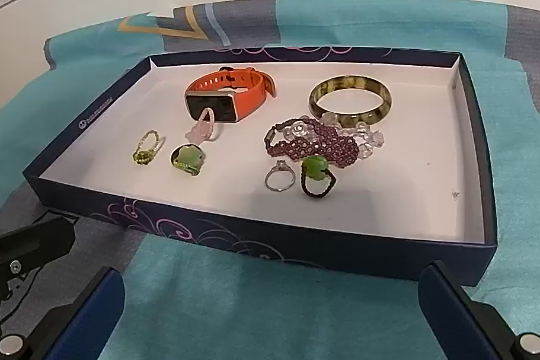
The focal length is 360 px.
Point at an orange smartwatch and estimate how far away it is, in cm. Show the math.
Location: (242, 107)
Endpoints: (189, 113), (269, 75)
Span in the image = √((269 − 189)² + (113 − 75)²) = 89 px
Real span ≈ 7.1 cm
Distance = focal length × real span / span in the image = 360 × 7.1 / 89 = 28.7 cm
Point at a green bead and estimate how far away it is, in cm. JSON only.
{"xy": [315, 168], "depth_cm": 20.8}
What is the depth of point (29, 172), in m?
0.232
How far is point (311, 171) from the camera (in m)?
0.208
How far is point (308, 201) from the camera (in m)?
0.203
